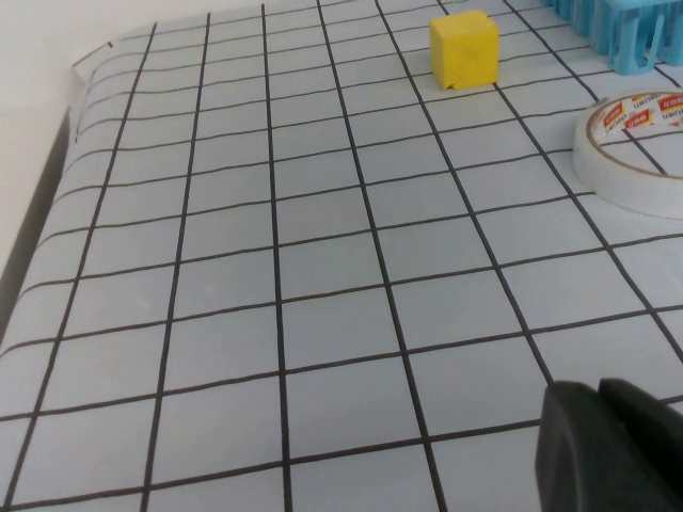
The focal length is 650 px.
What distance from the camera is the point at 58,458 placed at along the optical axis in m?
0.244

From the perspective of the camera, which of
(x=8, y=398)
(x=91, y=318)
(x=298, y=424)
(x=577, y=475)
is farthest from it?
(x=91, y=318)

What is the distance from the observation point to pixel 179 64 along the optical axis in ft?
1.748

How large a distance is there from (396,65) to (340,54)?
0.053 m

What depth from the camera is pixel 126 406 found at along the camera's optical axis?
0.260 meters

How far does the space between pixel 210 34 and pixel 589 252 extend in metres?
0.415

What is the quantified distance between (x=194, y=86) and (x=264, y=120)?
0.089 m

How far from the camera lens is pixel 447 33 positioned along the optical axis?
41.6 cm

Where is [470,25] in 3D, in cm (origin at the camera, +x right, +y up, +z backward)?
(8.1, 15.4, -42.1)

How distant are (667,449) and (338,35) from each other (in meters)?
0.500

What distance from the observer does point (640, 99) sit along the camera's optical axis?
36.3 centimetres

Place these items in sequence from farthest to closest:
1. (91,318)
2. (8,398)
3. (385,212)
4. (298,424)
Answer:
(385,212)
(91,318)
(8,398)
(298,424)

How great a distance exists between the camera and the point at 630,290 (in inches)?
10.78

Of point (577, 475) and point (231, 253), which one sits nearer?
point (577, 475)

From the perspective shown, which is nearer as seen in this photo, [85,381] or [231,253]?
[85,381]

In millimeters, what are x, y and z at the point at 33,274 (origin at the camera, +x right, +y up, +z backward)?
(-160, -6, -337)

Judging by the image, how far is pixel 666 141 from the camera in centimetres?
35.7

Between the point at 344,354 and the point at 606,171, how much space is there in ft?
0.520

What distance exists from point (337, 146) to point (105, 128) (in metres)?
0.174

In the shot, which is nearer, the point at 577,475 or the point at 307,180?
the point at 577,475

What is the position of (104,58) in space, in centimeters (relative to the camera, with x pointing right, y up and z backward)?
(-21.2, 18.2, -57.8)

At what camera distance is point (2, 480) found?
0.240 meters

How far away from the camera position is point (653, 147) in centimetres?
35.4
